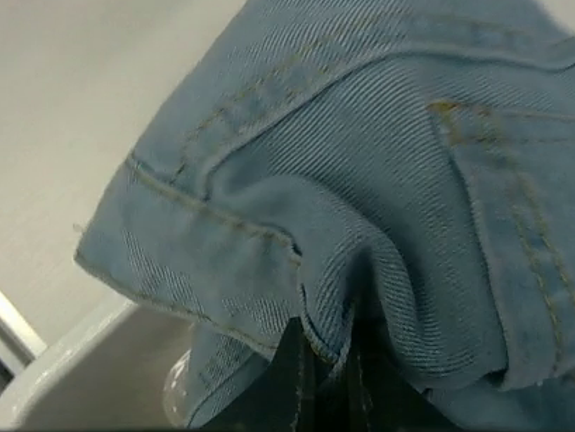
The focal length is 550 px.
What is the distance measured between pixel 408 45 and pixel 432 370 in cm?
7.6

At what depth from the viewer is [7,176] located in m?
0.383

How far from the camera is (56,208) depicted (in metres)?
0.379

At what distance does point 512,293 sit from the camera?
128 mm

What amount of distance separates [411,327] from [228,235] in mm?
46

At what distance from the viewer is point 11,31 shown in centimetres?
39.8

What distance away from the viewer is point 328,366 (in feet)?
0.320

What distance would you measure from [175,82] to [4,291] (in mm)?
178

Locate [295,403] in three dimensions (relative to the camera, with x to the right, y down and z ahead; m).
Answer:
(0.001, 0.030, 0.087)

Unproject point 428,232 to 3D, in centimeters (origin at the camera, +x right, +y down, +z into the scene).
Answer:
(3.3, 0.4, 12.6)

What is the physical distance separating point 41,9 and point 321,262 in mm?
372

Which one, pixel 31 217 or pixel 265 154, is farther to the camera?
pixel 31 217

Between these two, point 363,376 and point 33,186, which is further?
point 33,186

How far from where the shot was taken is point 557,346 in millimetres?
130

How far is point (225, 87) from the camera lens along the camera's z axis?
136 mm

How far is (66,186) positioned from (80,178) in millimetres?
11

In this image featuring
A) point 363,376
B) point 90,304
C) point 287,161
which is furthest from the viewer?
point 90,304

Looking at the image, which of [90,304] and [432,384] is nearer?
[432,384]

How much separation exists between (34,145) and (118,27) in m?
0.098

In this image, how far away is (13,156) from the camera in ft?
1.263

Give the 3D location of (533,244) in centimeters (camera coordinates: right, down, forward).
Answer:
(6.3, 0.7, 13.5)

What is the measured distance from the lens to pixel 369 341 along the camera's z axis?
4.62 inches

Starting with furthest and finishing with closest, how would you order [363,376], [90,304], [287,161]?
1. [90,304]
2. [287,161]
3. [363,376]
